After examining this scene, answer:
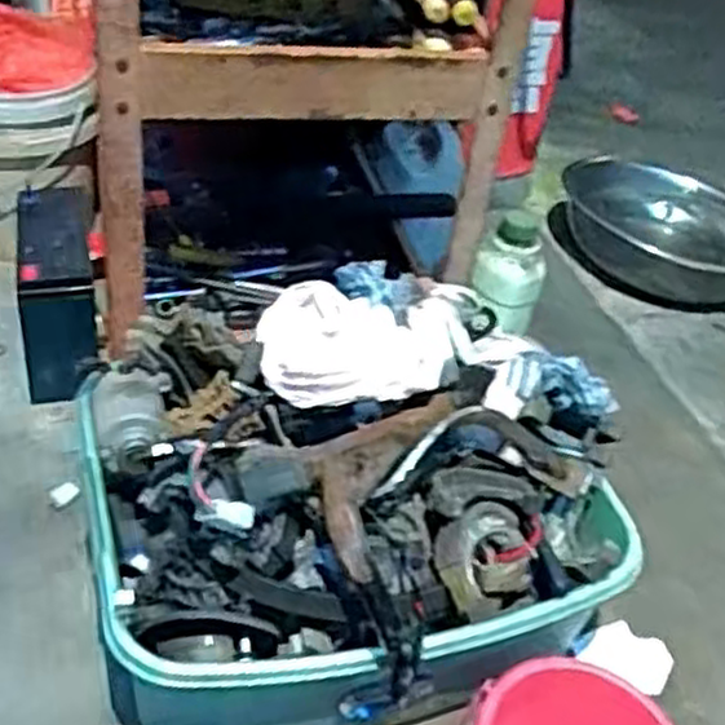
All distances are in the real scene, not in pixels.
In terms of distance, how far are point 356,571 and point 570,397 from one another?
0.896 ft

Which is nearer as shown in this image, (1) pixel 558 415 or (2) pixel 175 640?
(2) pixel 175 640

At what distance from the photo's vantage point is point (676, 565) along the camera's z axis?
995mm

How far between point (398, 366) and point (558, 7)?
0.803 meters

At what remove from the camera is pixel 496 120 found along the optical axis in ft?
2.831

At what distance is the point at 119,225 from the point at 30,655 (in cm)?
38.6

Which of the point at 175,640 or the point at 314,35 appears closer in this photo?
the point at 175,640

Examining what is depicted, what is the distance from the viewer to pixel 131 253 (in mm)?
855

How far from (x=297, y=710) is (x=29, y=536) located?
1.194ft

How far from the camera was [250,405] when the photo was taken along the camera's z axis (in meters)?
0.736

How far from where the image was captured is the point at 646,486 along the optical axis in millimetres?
1050

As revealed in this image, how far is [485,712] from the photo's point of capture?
0.709 m

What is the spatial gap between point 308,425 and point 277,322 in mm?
99

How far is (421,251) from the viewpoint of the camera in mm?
1176

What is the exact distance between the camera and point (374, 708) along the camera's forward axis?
77.1cm

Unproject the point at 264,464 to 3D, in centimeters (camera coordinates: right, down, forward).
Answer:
(-7.1, 7.2, 68.8)

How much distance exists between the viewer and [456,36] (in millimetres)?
847

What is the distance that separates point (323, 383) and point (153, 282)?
39.6cm

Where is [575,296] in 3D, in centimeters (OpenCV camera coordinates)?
(30.8, -9.8, 136.2)

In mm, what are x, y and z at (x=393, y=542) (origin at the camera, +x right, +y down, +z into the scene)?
(23, 131, 711)

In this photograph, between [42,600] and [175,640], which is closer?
[175,640]
